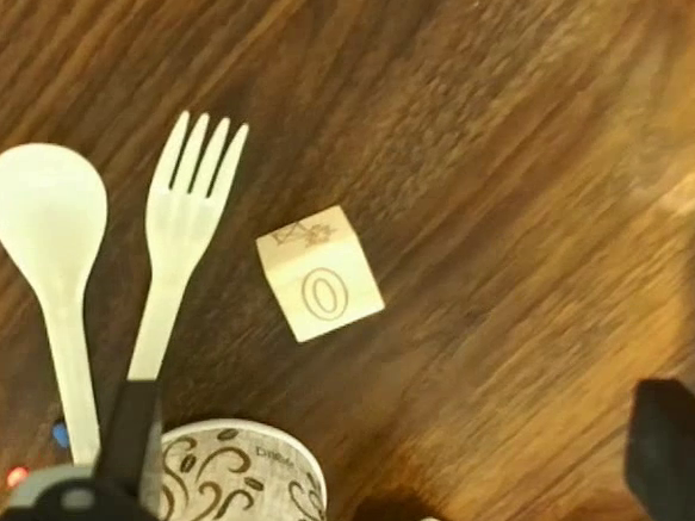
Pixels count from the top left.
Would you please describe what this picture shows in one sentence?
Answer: A pale spoon, a pale fork, a small wooden block and a patterned cup rest on a brown wood-grain surface, with dark gripper fingers at the edges.
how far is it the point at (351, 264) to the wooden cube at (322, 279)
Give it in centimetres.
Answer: 1.0 centimetres
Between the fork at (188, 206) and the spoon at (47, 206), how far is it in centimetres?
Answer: 4.5 centimetres
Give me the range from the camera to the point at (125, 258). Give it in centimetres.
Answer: 28.8 centimetres
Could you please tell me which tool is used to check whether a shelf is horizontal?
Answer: A spirit level
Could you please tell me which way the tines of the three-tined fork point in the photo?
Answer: The fork actually has four tines, and they point toward the top of the photo.
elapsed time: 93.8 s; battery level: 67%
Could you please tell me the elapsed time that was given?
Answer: The elapsed time given is 93.8 s.
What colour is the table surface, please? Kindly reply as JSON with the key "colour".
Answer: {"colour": "brown"}
